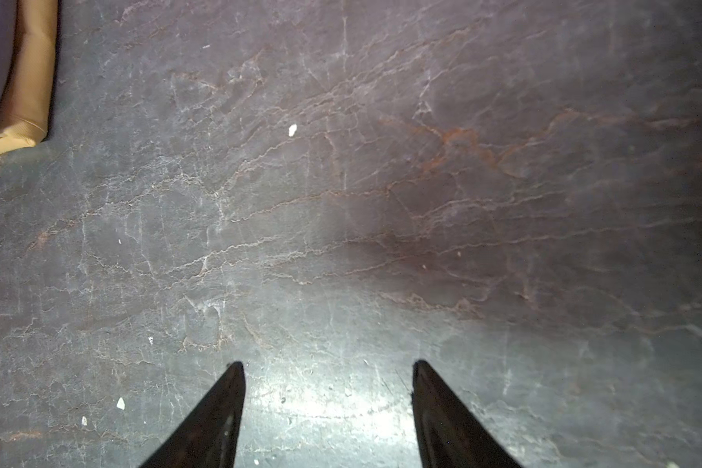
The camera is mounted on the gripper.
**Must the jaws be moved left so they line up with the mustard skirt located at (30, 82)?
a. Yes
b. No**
a.

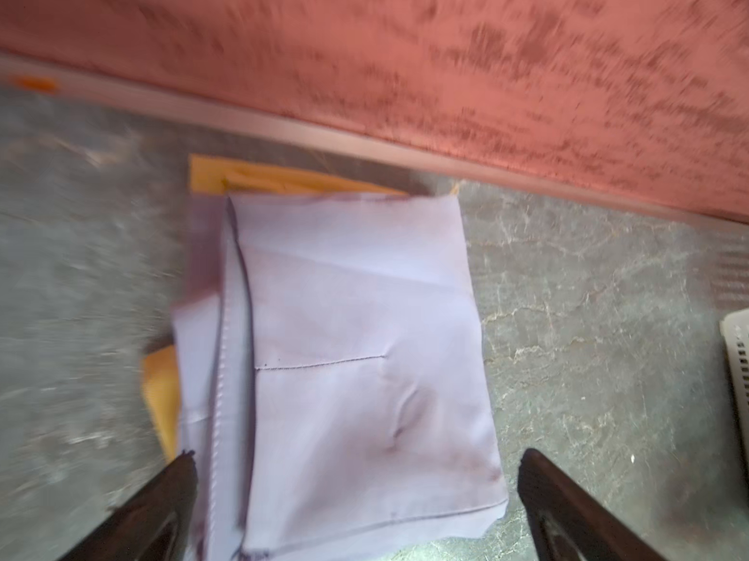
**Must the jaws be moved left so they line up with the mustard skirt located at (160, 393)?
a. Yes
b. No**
a.

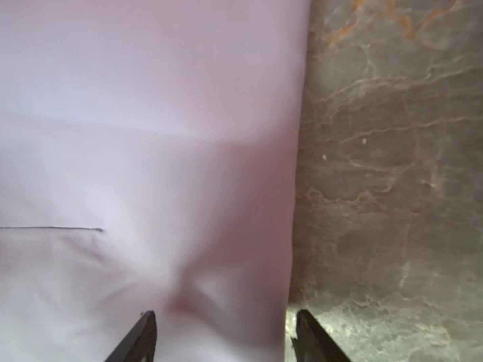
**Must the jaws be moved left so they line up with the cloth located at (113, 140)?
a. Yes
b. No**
a.

